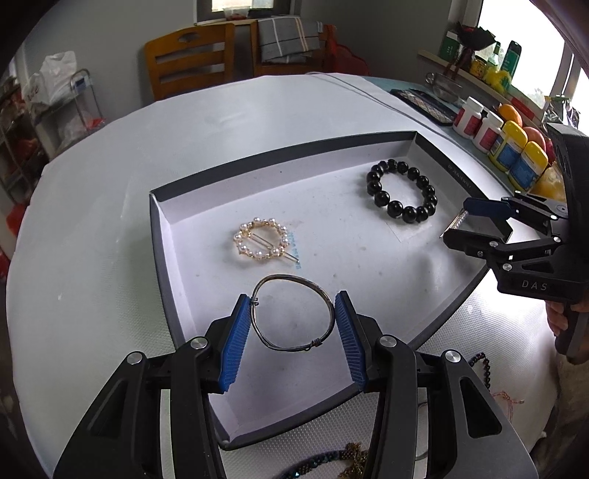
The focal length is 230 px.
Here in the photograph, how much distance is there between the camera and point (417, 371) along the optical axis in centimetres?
6.1

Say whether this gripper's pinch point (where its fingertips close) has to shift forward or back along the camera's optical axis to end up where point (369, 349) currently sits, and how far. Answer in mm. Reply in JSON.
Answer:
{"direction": "back", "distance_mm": 58}

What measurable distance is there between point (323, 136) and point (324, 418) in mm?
293

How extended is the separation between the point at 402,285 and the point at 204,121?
324mm

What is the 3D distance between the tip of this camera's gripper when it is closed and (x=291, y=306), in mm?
17

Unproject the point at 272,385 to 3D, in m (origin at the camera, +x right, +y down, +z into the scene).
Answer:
(-0.013, 0.085, 0.117)

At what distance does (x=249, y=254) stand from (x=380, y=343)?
11.0 centimetres

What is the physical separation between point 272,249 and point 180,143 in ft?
0.665

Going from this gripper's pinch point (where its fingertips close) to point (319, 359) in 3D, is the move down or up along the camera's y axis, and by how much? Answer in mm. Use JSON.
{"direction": "down", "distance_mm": 37}

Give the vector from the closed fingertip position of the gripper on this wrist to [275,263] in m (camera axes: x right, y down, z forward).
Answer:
(-0.014, -0.020, 0.031)

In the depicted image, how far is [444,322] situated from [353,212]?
0.120m

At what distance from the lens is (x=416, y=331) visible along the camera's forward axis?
0.457 feet

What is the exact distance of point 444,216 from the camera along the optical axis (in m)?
0.206

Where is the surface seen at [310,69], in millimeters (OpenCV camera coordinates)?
(81, -860, 882)

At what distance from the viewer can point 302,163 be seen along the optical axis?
0.642 feet

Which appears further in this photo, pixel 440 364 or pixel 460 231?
pixel 460 231

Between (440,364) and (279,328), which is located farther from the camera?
(279,328)

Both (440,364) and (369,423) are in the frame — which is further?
(369,423)

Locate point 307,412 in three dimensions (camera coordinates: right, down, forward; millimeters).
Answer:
(6, 75, 81)

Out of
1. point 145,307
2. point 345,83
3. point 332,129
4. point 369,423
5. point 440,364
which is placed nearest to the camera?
point 440,364

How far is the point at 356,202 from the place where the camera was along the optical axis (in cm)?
20.0

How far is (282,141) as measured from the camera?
253 mm

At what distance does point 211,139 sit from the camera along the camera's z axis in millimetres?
250

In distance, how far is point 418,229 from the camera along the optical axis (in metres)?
0.191

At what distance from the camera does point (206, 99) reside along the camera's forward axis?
1.066 ft

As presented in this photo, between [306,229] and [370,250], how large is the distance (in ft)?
0.177

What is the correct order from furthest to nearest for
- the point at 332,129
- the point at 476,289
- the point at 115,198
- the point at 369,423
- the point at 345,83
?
the point at 345,83
the point at 332,129
the point at 115,198
the point at 476,289
the point at 369,423
